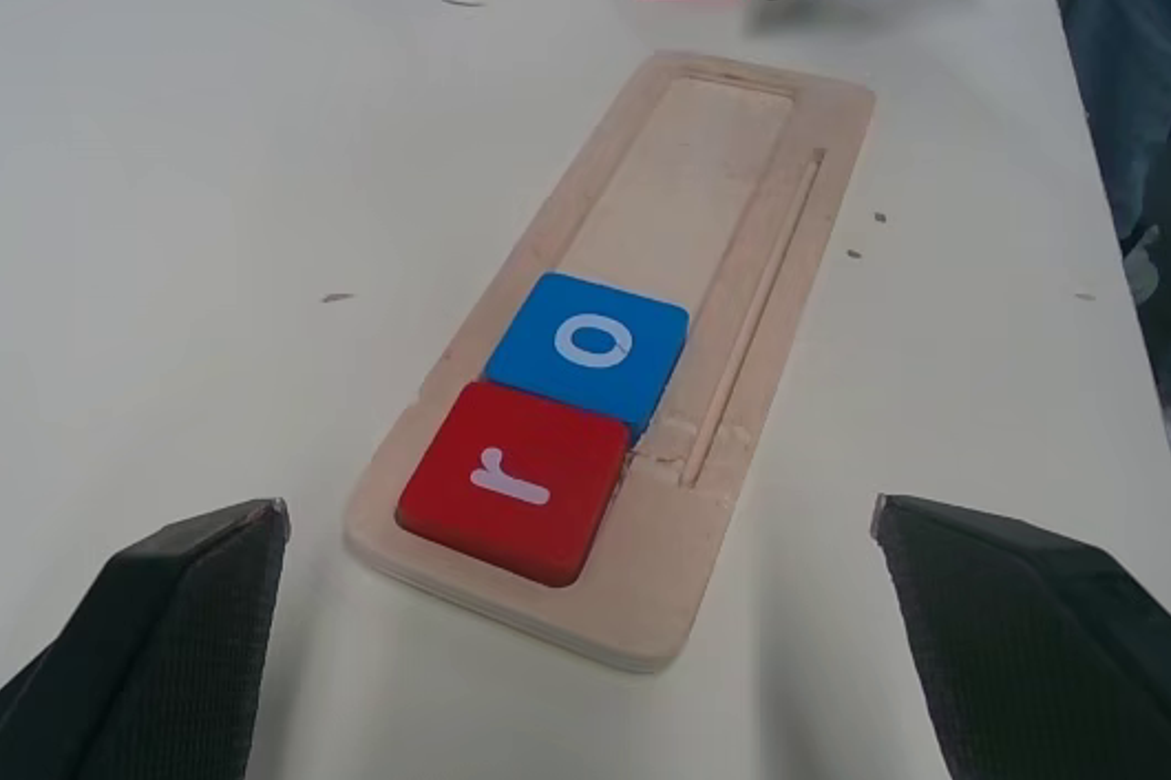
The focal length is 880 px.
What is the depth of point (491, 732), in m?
0.127
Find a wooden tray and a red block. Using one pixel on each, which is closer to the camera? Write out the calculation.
Wooden tray: at (697, 202), depth ~ 20.0 cm
Red block: at (515, 478), depth ~ 14.2 cm
Compare the depths: 14.2 < 20.0
Answer: red block
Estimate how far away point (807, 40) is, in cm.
24.7
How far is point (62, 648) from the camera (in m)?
0.067
